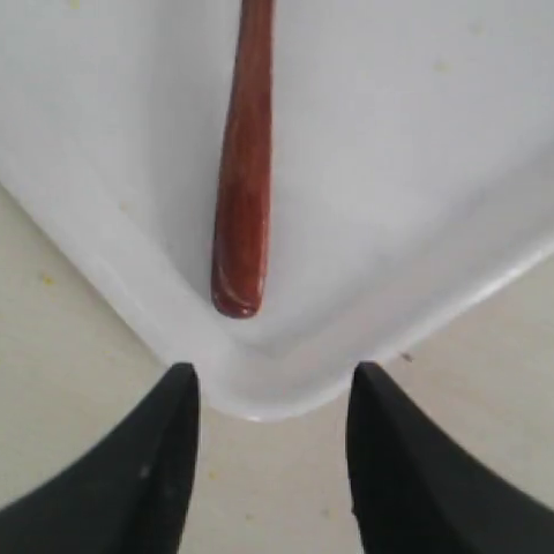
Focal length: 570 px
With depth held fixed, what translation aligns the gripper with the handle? left by 0.4 in / up by 1.2 in
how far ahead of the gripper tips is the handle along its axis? 2.0 in
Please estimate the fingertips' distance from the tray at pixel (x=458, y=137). 3.4 in
